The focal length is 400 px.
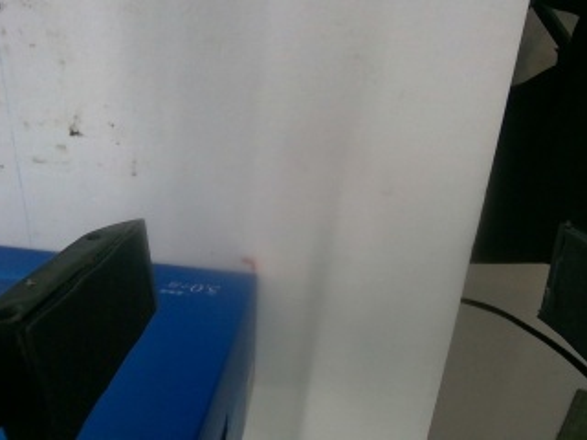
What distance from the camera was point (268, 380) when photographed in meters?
0.300

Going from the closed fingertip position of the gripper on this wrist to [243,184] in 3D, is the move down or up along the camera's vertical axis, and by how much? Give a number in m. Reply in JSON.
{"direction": "up", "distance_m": 0.030}

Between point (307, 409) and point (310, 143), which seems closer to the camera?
point (310, 143)

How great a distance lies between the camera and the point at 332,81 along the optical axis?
229 mm

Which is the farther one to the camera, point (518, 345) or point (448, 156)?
point (518, 345)

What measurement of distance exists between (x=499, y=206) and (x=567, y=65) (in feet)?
0.484

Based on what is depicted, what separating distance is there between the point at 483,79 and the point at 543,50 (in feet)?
2.231

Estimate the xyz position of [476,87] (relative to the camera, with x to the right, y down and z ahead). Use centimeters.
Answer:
(10.5, -7.6, 22.4)

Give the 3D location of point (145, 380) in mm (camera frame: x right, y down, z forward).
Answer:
(-64, 69, 174)

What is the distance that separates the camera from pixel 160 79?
9.27 inches

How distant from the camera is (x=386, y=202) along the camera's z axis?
25.0 cm

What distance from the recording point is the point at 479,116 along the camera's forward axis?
229mm

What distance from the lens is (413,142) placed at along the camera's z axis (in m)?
0.236

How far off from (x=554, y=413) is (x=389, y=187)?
124.4 cm

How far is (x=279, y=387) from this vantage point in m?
0.302

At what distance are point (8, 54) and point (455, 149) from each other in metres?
0.270

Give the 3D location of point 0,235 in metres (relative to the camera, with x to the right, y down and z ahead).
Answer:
(-0.199, 0.011, 0.276)

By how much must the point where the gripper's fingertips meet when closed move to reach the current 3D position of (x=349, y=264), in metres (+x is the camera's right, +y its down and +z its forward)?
(0.023, 0.022, 0.152)

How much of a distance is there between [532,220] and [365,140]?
0.220 meters

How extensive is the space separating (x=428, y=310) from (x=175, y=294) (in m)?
0.168

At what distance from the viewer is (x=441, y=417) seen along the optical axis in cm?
113.0

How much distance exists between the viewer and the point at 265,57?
22.8cm

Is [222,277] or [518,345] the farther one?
[518,345]

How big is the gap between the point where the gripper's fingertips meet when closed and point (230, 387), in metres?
0.127

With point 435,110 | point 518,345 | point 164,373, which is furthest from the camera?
point 518,345

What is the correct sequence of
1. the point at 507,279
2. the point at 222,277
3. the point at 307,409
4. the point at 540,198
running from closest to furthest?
the point at 222,277, the point at 307,409, the point at 540,198, the point at 507,279

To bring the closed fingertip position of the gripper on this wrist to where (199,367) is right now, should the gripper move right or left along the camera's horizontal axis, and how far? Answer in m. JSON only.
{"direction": "left", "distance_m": 0.057}
